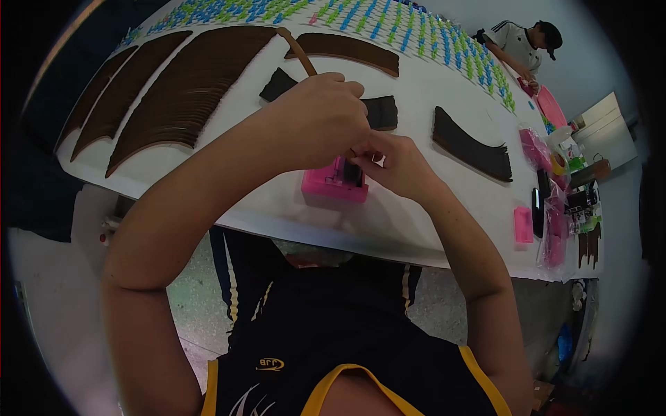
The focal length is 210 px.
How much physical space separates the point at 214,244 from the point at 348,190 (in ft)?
1.170

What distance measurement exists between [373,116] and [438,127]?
0.171m

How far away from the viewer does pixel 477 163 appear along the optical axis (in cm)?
44.0

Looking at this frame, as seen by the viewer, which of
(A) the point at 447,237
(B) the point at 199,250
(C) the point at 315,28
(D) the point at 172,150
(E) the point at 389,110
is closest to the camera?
(A) the point at 447,237

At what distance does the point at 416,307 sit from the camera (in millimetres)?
1038

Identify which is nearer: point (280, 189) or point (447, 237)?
point (447, 237)

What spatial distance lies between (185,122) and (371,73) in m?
0.451

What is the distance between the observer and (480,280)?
255 mm

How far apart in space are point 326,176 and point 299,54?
0.642 feet

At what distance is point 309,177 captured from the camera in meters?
0.345

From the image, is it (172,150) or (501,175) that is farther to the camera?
(501,175)

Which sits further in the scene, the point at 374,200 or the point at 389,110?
the point at 389,110

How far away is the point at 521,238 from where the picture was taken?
1.326ft

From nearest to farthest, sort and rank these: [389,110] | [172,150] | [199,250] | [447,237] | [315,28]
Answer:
1. [447,237]
2. [172,150]
3. [389,110]
4. [315,28]
5. [199,250]

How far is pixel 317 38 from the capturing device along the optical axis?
0.454 meters

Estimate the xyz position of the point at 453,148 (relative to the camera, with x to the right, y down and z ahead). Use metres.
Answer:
(0.289, -0.147, 0.429)

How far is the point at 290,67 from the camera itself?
16.02 inches

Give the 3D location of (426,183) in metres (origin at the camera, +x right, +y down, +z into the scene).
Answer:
(0.130, -0.037, 0.272)

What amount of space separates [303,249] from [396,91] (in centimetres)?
86.1

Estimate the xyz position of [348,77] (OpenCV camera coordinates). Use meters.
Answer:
(0.039, -0.315, 0.431)

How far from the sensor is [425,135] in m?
0.438

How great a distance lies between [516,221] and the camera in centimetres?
42.6

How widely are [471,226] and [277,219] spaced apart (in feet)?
1.074
